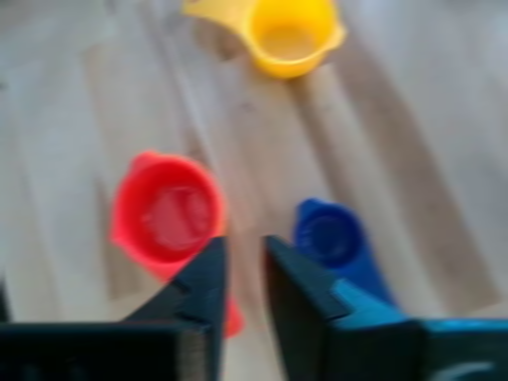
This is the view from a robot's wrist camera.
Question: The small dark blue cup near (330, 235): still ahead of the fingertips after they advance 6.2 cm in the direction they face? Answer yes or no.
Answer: Yes

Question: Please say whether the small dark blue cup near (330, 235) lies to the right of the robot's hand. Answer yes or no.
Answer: Yes

